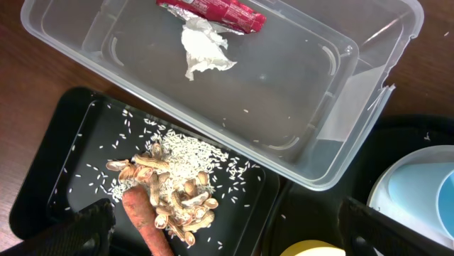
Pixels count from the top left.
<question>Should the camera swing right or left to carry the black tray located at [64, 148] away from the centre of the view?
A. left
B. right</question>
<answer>B</answer>
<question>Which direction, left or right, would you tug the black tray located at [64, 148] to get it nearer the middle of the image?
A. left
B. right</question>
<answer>B</answer>
